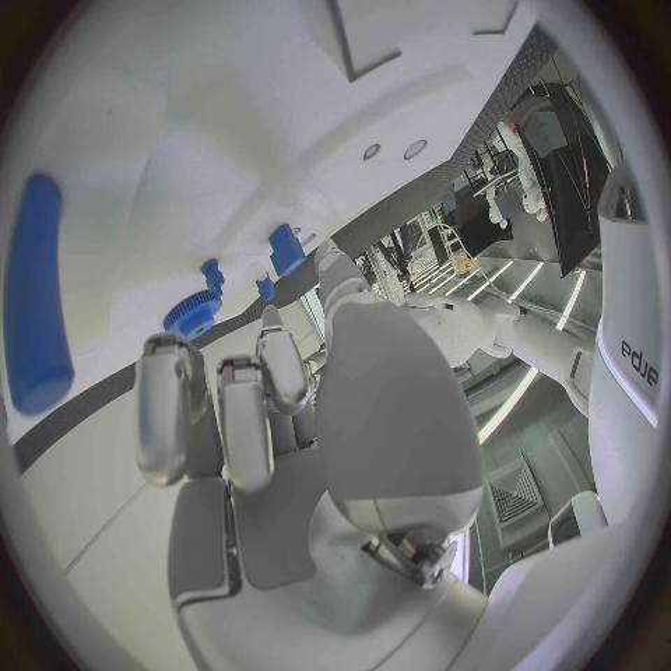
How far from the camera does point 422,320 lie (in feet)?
0.80

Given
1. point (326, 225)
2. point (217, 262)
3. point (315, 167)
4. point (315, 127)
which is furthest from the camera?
point (326, 225)

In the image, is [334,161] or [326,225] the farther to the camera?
[326,225]

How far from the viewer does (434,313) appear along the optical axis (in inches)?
9.74

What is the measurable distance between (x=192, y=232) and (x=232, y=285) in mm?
114

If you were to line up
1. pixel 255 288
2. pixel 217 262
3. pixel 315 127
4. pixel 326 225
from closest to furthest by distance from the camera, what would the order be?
pixel 315 127, pixel 217 262, pixel 326 225, pixel 255 288

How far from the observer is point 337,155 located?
9.3 cm

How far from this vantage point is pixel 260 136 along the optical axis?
0.192 ft

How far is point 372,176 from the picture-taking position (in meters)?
0.14

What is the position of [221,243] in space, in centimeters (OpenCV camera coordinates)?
(-7.3, -5.0, 10.9)

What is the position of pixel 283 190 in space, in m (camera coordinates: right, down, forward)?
(-0.028, -0.071, 0.100)

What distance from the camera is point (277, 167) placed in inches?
3.17

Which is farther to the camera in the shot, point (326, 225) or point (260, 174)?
point (326, 225)

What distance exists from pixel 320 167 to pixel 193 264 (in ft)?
0.32

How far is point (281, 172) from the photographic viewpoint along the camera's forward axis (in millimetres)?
86

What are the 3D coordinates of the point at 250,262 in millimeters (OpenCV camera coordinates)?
(-76, -57, 167)

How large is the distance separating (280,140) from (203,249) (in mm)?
73

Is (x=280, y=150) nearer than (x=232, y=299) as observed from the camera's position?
Yes

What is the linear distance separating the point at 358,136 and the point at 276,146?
49 millimetres

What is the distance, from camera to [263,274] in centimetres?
22.5

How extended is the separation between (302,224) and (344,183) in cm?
4.8

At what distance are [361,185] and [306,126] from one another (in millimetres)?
95

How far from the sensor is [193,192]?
0.198ft
